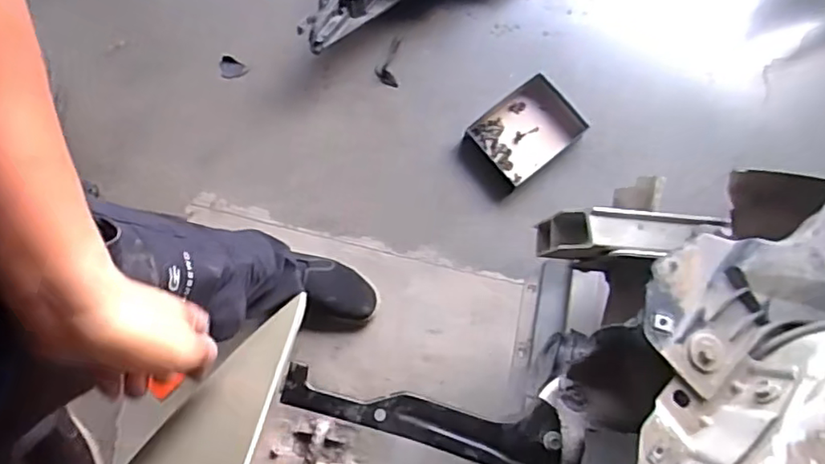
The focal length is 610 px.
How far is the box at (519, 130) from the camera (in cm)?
140.6
